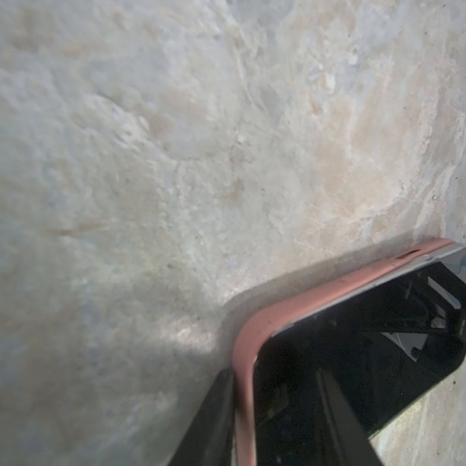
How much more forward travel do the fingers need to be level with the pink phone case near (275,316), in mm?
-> 13 millimeters
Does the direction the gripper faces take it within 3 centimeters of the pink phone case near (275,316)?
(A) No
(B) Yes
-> (B) Yes
